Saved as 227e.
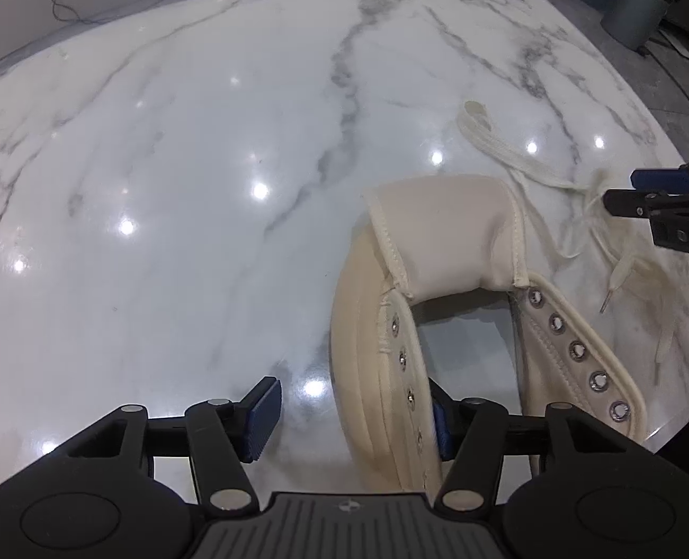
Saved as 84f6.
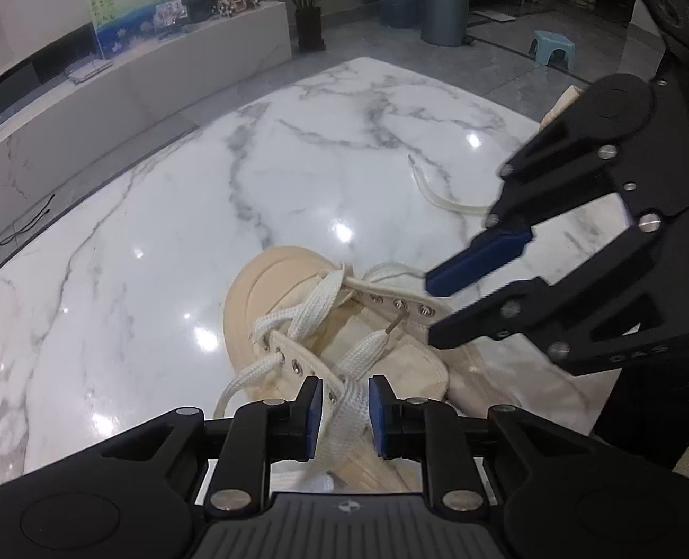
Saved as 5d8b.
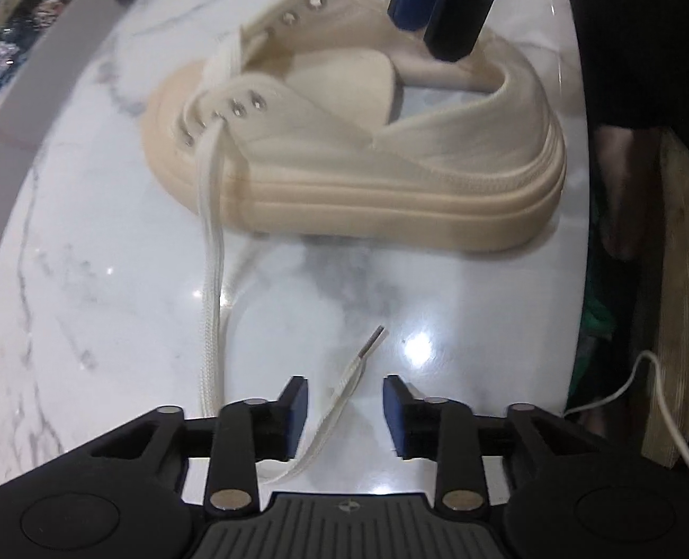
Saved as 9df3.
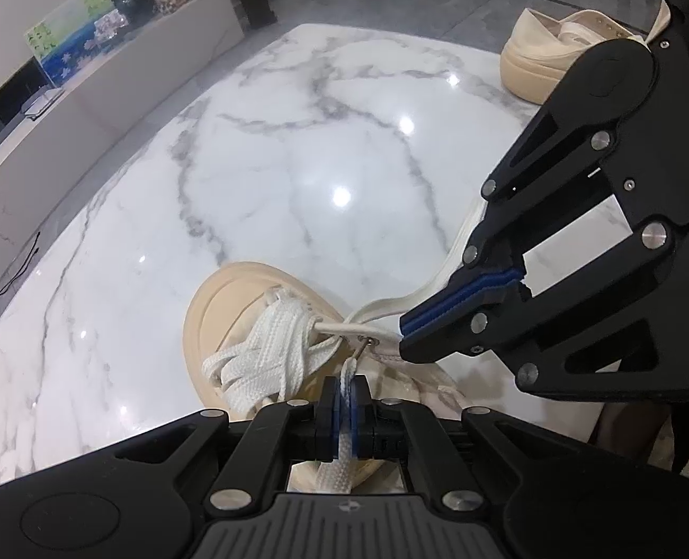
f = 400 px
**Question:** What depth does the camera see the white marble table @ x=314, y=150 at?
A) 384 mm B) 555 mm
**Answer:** A)

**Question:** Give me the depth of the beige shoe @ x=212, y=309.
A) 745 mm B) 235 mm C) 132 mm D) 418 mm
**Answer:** B)

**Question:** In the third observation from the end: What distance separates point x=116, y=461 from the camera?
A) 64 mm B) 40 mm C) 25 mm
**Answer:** A)

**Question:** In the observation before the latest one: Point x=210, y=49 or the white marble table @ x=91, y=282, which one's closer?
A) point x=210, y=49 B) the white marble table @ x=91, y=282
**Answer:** B)

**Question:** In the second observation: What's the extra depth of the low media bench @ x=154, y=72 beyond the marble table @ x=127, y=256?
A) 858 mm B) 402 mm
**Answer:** A)

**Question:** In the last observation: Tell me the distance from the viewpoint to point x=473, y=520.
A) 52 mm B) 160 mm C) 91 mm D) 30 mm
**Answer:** A)

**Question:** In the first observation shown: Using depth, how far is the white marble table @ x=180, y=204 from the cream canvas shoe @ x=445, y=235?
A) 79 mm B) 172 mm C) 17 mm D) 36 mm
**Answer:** B)

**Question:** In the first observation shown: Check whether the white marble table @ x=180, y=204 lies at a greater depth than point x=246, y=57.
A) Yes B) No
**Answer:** B)

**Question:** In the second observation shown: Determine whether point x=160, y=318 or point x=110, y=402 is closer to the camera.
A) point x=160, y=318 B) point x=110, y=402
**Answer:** B)

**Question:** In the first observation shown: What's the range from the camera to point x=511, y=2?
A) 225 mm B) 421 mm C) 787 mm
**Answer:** B)

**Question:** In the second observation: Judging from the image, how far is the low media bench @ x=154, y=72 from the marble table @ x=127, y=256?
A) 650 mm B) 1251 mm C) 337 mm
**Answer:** B)

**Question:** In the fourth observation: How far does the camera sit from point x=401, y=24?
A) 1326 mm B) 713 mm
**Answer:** A)

